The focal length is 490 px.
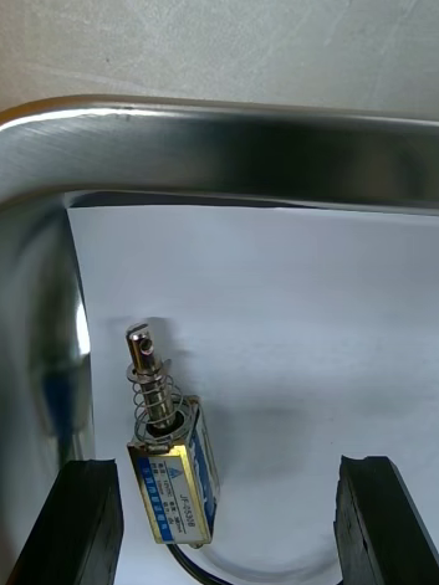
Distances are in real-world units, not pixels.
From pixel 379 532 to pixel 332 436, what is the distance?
0.123ft

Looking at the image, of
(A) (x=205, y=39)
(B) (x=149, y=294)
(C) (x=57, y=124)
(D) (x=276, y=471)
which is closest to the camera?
(C) (x=57, y=124)

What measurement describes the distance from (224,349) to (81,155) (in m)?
0.059

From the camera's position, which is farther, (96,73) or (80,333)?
(80,333)

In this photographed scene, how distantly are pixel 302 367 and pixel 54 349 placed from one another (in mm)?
54

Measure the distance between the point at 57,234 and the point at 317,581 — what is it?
12.2cm

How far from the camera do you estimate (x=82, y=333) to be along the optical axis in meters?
0.109

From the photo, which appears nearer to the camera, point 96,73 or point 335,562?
point 96,73

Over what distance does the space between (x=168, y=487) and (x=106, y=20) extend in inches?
3.70

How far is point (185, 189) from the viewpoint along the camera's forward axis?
0.221 ft

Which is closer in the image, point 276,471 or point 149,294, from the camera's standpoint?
point 149,294

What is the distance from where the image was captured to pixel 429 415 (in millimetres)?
119

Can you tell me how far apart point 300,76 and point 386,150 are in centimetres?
3.1

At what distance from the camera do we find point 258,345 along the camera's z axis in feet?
0.362

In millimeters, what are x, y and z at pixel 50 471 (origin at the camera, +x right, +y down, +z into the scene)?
(-38, 40, 114)

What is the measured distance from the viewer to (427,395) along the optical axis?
116 millimetres

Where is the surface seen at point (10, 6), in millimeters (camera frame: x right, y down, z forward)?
(-37, -50, 81)

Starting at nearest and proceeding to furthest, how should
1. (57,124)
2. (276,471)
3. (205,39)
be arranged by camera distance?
(57,124), (205,39), (276,471)

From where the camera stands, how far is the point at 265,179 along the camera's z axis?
0.216 feet

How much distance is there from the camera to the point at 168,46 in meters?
0.084

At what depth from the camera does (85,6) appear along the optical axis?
8.1 cm

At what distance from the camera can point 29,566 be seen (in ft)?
0.265

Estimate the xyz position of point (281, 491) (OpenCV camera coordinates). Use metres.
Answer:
(0.016, 0.051, 0.130)
